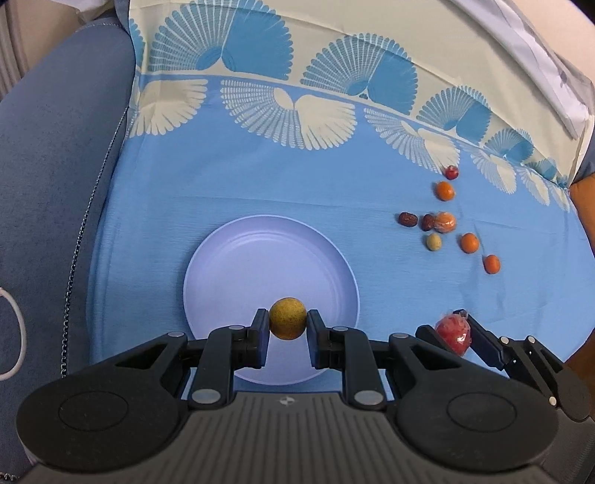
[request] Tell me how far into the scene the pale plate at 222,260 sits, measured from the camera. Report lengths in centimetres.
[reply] 31.3 centimetres
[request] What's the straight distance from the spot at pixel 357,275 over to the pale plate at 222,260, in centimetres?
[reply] 17.7 centimetres
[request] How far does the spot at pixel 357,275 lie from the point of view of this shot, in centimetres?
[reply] 36.3 centimetres
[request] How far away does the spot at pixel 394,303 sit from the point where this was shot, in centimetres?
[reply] 35.4 centimetres
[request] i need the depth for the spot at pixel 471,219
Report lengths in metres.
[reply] 0.481 metres
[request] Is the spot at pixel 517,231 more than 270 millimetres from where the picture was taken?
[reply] yes
